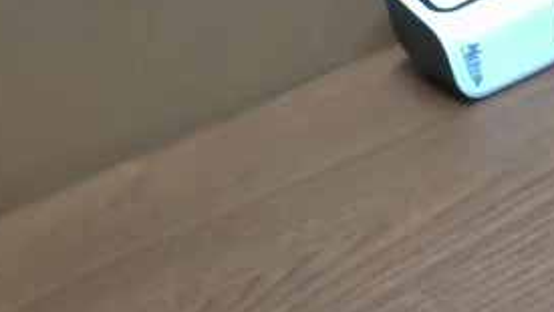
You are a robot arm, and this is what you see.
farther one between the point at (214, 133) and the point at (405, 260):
The point at (214, 133).
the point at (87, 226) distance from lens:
542 mm.
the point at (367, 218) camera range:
416 mm.
